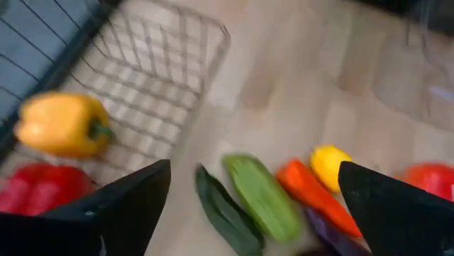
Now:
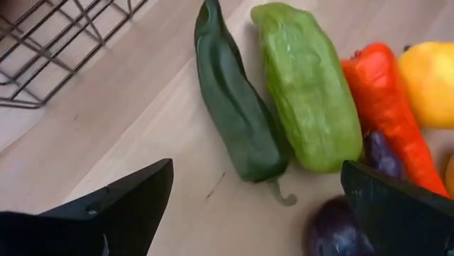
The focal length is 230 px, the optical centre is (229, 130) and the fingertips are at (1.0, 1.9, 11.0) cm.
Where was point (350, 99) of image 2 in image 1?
[285, 200]
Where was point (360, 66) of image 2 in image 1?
[287, 175]
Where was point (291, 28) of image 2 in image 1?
[243, 170]
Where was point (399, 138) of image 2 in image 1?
[321, 208]
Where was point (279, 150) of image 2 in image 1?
[257, 238]
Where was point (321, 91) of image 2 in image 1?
[267, 202]
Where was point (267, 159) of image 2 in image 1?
[252, 245]
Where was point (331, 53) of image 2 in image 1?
[267, 177]
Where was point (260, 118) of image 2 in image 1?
[243, 225]
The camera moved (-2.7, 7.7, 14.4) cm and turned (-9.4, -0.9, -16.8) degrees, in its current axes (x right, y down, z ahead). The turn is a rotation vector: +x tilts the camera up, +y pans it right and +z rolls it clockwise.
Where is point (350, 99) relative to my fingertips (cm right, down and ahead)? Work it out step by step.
Match in image 1: (285, 200)
Lens distortion: small
Corrected for the turn = (285, 200) rotated by (9.4, 0.9, 16.8) degrees = (270, 174)
Shift in x = 270 - 350 = -80 px
Pixels from centre = 270 - 229 = 41 px
Depth = (focal length * move right - pixels from centre * move ahead) / shift = (230 * (-2.7) - 41 * 14.4) / (-80) = (-621 - 590.4) / (-80) = -1211.4 / (-80) = 15.1 cm
Right of the camera = (x - centre x) * depth / focal length = (350 - 229) * 15.1 / 230 = 7.9 cm
Down from the camera = (y - centre y) * depth / focal length = (99 - 130) * 15.1 / 230 = -2.0 cm
Offset = (right, down, depth) - fingertips = (7.9, -2.0, 15.1) - (1.0, 1.9, 11.0) = (6.9, -3.9, 4.1) cm
Would the fingertips close on that exact spot? no
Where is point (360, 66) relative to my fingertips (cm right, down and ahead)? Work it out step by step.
Match in image 1: (287, 175)
Lens distortion: small
Corrected for the turn = (287, 175) rotated by (9.4, 0.9, 16.8) degrees = (280, 152)
Shift in y = 152 - 66 = 86 px
Pixels from centre = 152 - 130 = 22 px
Depth = (focal length * move down - pixels from centre * move ahead) / shift = (230 * 7.7 - 22 * 14.4) / 86 = (1771 - 316.8) / 86 = 1454.2 / 86 = 16.9 cm
Right of the camera ~ 9.8 cm
Down from the camera ~ -4.7 cm
Offset = (right, down, depth) - fingertips = (9.8, -4.7, 16.9) - (1.0, 1.9, 11.0) = (8.8, -6.6, 5.9) cm
Would the fingertips close on that exact spot? no
